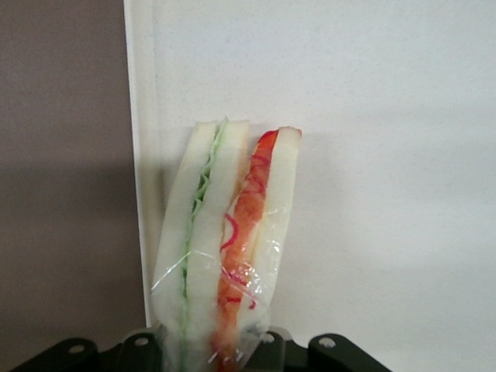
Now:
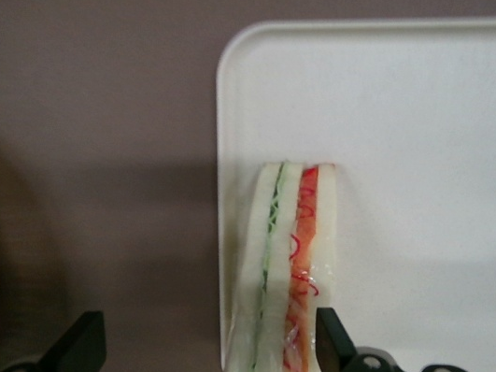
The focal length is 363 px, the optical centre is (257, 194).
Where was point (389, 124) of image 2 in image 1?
[352, 63]
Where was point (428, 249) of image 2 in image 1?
[403, 222]
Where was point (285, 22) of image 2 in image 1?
out of view
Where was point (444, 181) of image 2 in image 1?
[420, 136]
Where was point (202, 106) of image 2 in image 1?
[107, 42]
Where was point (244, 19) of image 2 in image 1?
out of view
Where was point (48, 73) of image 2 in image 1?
out of view
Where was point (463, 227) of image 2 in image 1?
[444, 193]
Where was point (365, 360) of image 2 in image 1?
on the gripper
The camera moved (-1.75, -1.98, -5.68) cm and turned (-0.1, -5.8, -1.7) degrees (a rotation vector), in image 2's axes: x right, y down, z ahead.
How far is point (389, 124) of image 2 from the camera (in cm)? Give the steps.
Same point in image 1: (352, 63)
Lens distortion: small
Without the rotation = (352, 63) rotated by (0.1, 5.8, 1.7) degrees = (397, 61)
Disparity in y = 61 - 124 = -63 px
Pixels from centre = 61 - 194 = -133 px
Depth = (focal length × move down - pixels from centre × move ahead) / disparity = (363 × (-1.98) - (-133) × (-5.68)) / (-63) = (-718.74 - 755.44) / (-63) = -1474.18 / (-63) = 23.4 cm
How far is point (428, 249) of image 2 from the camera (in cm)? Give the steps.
Same point in image 1: (403, 222)
Lens distortion: small
Without the rotation = (403, 222) rotated by (0.1, 5.8, 1.7) degrees = (447, 228)
Disparity in y = 228 - 249 = -21 px
Pixels from centre = 228 - 194 = 34 px
Depth = (focal length × move down - pixels from centre × move ahead) / disparity = (363 × (-1.98) - 34 × (-5.68)) / (-21) = (-718.74 - (-193.12)) / (-21) = -525.62 / (-21) = 25.0 cm
